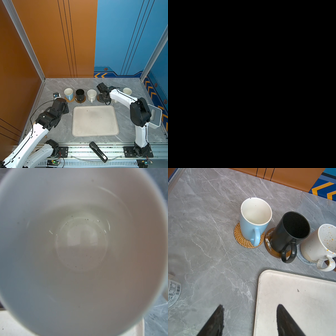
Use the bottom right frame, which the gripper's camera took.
Tell me whether the large cream-beige rectangular tray seen at column 316, row 305 is left or right of the end effector.
a) left b) right
b) right
How much does the wrist need to advance for the fingertips to be even with the large cream-beige rectangular tray seen at column 316, row 305?
a) 15 centimetres b) 29 centimetres c) 8 centimetres d) 4 centimetres
a) 15 centimetres
fingertips—the brown wooden disc seen at column 268, row 246 distance?
a) 27 centimetres b) 17 centimetres c) 44 centimetres
a) 27 centimetres
Guess how far the woven rattan disc seen at column 242, row 240 is from the lens.
a) 56 centimetres b) 35 centimetres
b) 35 centimetres
Tell me whether the woven rattan disc seen at column 242, row 240 sits left of the fingers.
a) Yes b) No
a) Yes
